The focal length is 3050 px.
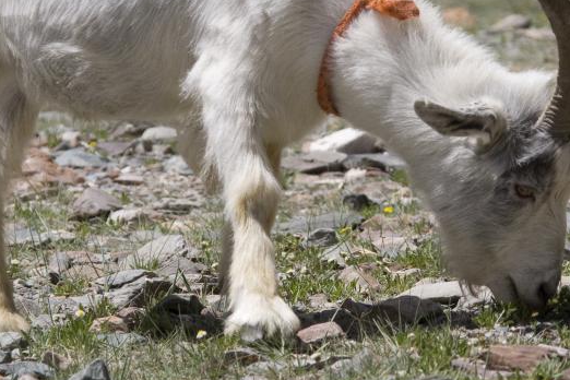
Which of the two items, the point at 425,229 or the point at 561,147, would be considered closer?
the point at 561,147

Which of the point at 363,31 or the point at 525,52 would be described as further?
the point at 525,52

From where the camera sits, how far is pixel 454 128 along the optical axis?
38.0ft

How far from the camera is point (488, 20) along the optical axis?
1207 inches

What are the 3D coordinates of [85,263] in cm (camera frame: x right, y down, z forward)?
(-94, 35, 1446)

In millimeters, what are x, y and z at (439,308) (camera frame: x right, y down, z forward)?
(629, 482, 12403)

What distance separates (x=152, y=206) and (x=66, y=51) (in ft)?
13.4

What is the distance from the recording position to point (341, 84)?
40.1 feet

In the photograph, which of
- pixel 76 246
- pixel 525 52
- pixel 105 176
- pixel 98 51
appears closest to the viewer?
pixel 98 51

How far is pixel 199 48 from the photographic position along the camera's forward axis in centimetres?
1236

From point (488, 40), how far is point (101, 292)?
47.7 feet

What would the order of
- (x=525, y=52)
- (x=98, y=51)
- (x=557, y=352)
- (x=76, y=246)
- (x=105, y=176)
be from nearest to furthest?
(x=557, y=352) < (x=98, y=51) < (x=76, y=246) < (x=105, y=176) < (x=525, y=52)

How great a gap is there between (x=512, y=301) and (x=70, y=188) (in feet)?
20.0

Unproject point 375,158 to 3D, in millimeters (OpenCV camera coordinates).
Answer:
(548, -189, 18540)

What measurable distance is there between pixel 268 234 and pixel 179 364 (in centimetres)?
137

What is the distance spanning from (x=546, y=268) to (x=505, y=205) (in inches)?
11.6

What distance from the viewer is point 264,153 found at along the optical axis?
12.2 meters

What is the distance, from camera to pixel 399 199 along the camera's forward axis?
16.6 m

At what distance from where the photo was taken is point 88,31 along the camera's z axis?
12811 mm

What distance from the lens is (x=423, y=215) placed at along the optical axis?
1585cm

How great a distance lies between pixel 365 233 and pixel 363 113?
307 cm

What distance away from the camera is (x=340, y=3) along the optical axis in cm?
1228

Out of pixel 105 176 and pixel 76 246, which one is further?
pixel 105 176
